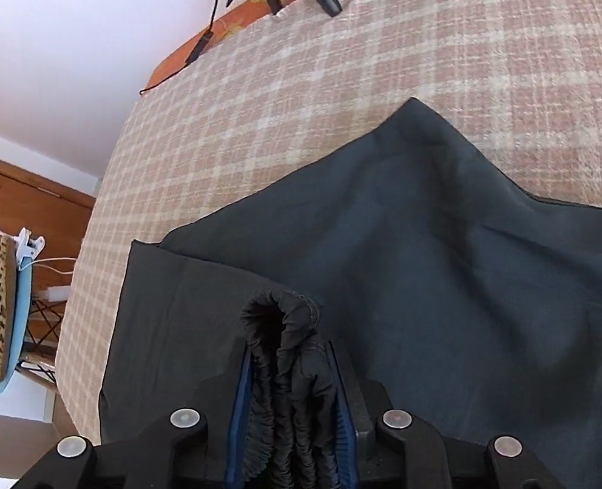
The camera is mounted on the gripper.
Can you tell how much farther the camera is from pixel (375, 213) than from pixel (300, 445)? (in cm) Reply in plain English. Something like 9.0 centimetres.
I want to know how far pixel (393, 467) is from the camera. (in cm) Reply in plain English. I'd estimate 6.7 centimetres.
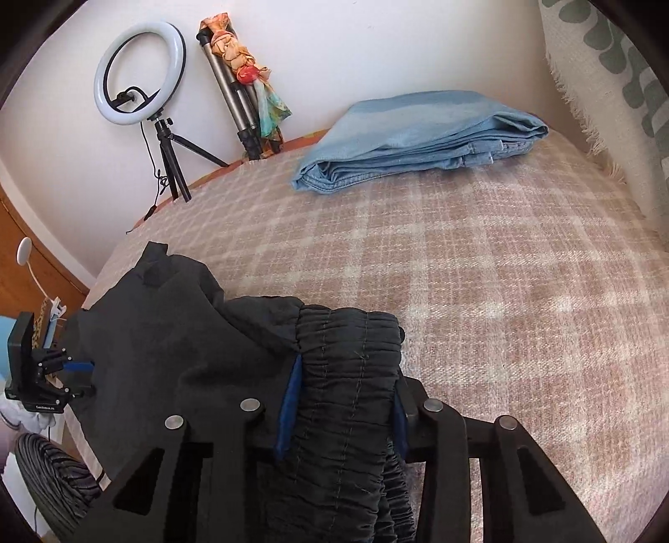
Can you tell how much farther the camera is from pixel (135, 155) than from pixel (324, 490)? (in cm) Reply in plain English. Something like 40.6 centimetres.
I want to know how far pixel (277, 289) is from the camera. (in cm) Reply in plain English. I'd estimate 20.1 centimetres.
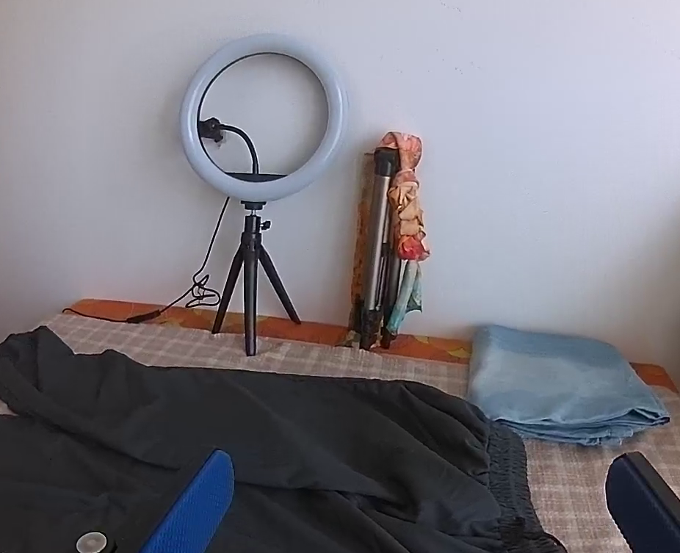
Can you tell how much farther the camera is from pixel (323, 9) than from pixel (147, 490)? (in cm) Reply in plain English. Something like 21.2 centimetres.
I want to know how far pixel (452, 498) is from the camera. (in cm) Reply in plain English. I'd estimate 36.0 centimetres.
